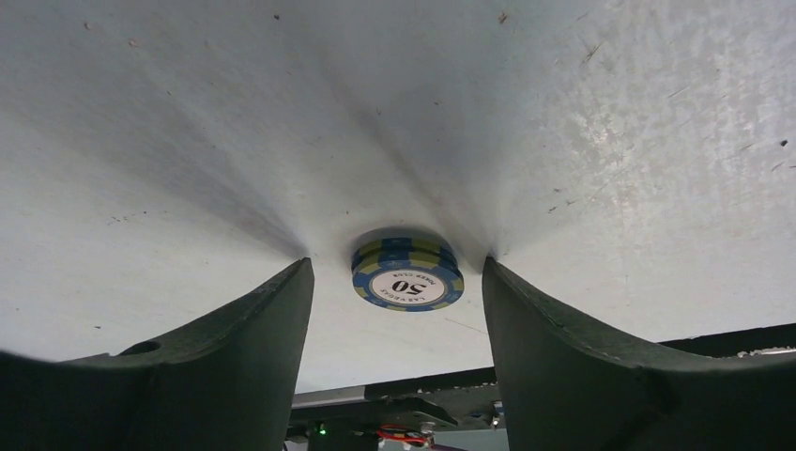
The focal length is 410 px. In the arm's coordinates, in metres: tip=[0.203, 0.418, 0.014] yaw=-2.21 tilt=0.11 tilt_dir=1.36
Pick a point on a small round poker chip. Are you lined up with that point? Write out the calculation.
Small round poker chip: pixel (405, 281)
Going straight down, the gripper lands at: (397, 271)
Gap right in the image ≈ 0.004 m
Gap up in the image ≈ 0.003 m
Image right, in the arm's axes = (cos(yaw), sin(yaw)) = (cos(-2.21), sin(-2.21)) = (-0.597, -0.803)
Image up, in the arm's axes = (-sin(yaw), cos(yaw)) = (0.803, -0.597)
Move = gap right · image right + gap up · image up = 0.004 · (-0.597, -0.803) + 0.003 · (0.803, -0.597) = (0.000, -0.005) m
Goal = tip + move = (0.203, 0.418) + (0.000, -0.005) = (0.203, 0.413) m
Distance to move = √(0.000² + (-0.005)²) = 0.005 m
Lined up (within 0.02 m)? 0.005 < 0.02, so yes
